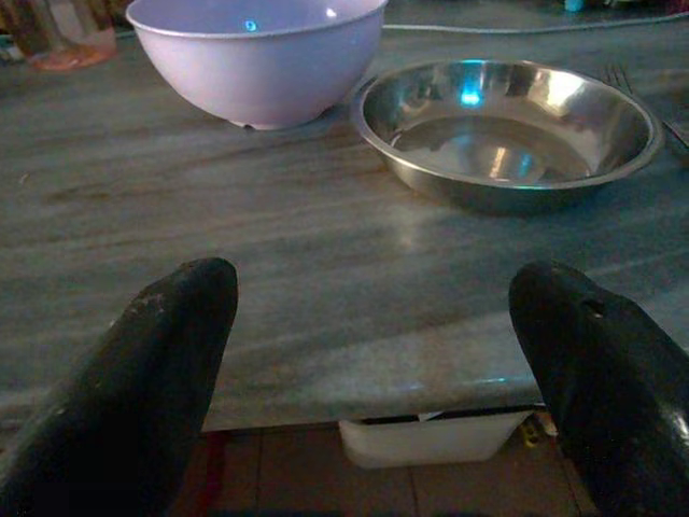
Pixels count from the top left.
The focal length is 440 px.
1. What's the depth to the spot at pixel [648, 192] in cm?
Looks like 19.7 centimeters.
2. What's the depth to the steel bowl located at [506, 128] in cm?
Looks like 23.9 centimeters.
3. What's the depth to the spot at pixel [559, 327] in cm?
Looks like 7.9 centimeters.
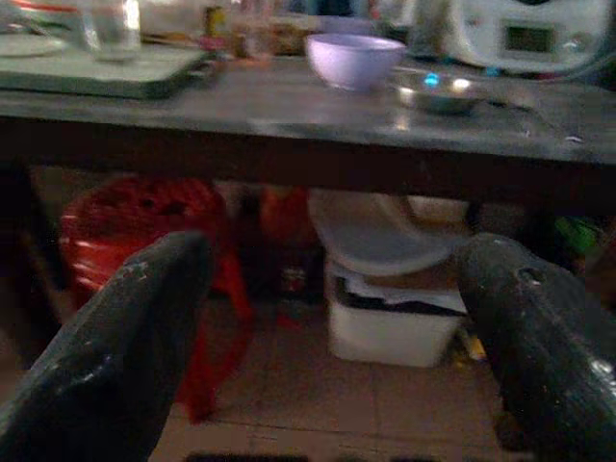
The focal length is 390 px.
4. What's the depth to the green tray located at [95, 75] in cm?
Looks like 45.7 centimeters.
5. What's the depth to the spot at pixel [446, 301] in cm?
Looks like 90.6 centimeters.
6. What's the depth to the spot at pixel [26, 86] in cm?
Looks like 45.3 centimeters.
